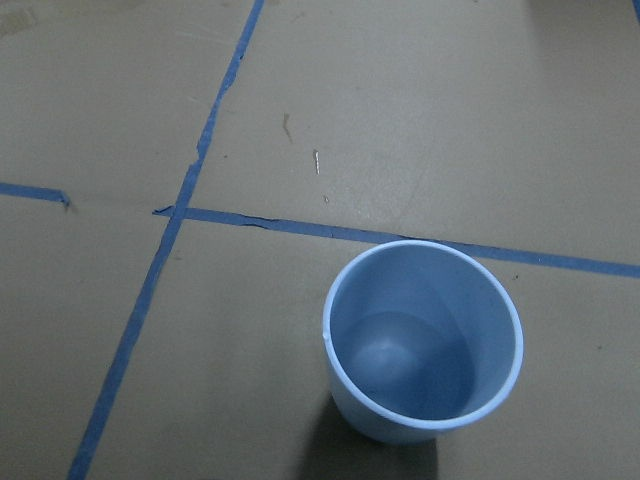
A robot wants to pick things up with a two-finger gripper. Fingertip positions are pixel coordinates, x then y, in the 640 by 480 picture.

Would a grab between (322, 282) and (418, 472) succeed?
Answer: Yes

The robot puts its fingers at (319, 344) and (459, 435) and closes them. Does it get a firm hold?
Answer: Yes

